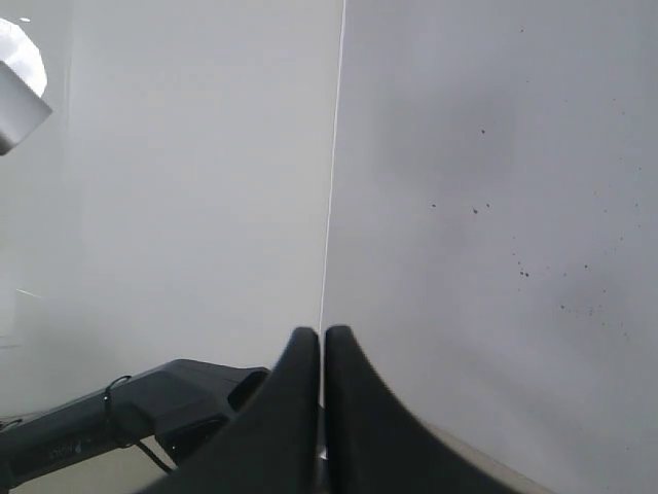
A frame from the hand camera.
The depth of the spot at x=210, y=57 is one hundred two centimetres.
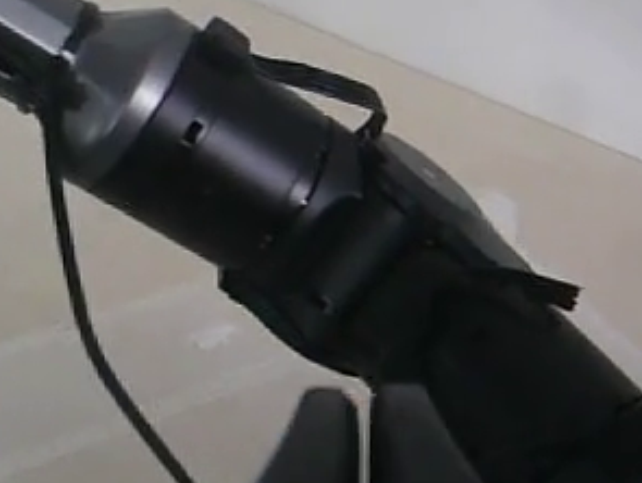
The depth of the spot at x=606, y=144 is seventy-eight centimetres.
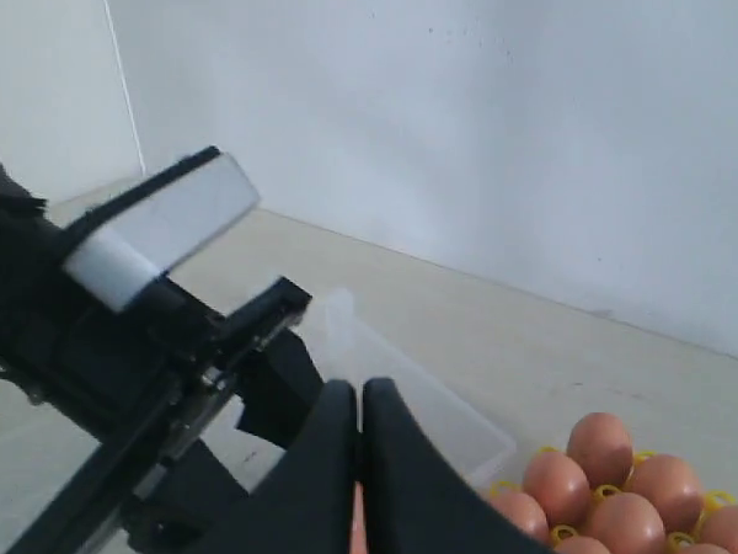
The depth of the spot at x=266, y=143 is eighty-seven centimetres.
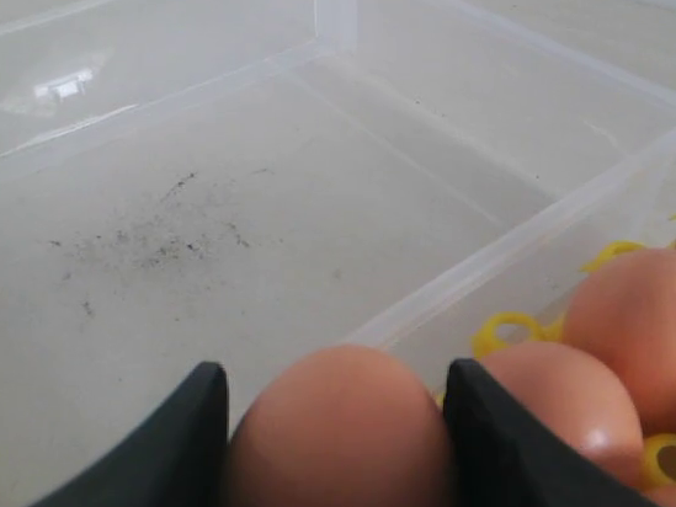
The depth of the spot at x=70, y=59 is thirty-one centimetres.
